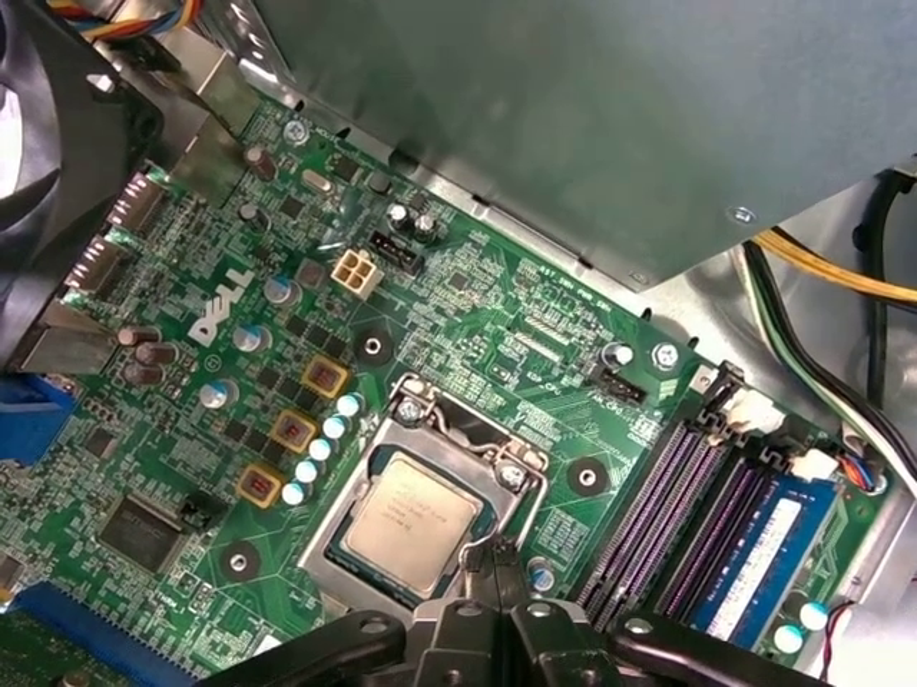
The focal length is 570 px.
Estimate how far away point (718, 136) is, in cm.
9.2
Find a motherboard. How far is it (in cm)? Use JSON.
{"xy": [545, 345], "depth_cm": 17.5}
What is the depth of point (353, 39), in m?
0.133
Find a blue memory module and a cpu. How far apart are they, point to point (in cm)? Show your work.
Blue memory module: at (768, 550), depth ≈ 14.9 cm
Cpu: at (413, 524), depth ≈ 16.5 cm
Offset in the image plane ≈ 9.6 cm
Depth offset = 16.5 − 14.9 = 1.6 cm
Distance = √(offset in the image plane² + depth offset²) = √(9.6² + 1.6²) = 9.7 cm
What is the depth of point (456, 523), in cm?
16.5
